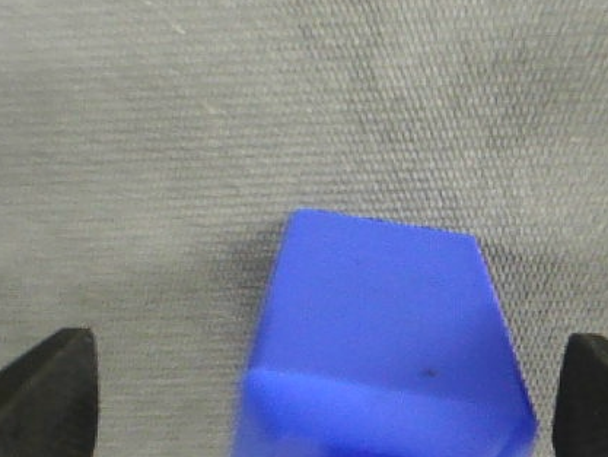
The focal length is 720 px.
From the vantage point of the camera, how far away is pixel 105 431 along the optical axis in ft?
0.652

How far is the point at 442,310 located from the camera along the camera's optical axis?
0.122 metres

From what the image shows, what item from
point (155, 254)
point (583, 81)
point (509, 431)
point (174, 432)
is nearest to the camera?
point (509, 431)

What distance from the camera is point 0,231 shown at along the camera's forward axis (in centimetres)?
18.0

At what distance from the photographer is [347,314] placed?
117mm

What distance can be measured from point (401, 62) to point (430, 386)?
0.248 ft

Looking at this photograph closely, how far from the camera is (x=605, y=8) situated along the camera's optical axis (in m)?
0.141

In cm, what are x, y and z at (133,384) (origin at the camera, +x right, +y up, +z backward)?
(-4.4, -4.1, -19.2)

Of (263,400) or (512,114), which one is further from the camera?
(512,114)

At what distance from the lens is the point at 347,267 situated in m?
0.133

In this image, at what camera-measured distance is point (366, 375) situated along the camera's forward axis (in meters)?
0.102

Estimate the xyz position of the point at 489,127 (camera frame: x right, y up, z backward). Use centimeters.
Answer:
(4.0, 2.2, -15.3)

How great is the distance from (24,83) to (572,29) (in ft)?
0.390

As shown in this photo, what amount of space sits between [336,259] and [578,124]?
0.199ft

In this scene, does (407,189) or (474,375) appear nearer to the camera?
(474,375)

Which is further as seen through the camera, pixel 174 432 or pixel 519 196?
pixel 174 432

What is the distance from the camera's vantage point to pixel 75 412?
108 millimetres

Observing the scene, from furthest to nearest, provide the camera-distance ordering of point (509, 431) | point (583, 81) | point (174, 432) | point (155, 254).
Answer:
point (174, 432)
point (155, 254)
point (583, 81)
point (509, 431)

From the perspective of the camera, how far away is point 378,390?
0.099 m

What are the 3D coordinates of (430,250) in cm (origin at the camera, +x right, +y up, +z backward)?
(2.6, -0.4, -14.5)

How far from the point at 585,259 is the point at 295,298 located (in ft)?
0.255

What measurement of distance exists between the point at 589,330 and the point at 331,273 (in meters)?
0.074

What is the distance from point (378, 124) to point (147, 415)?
0.329ft
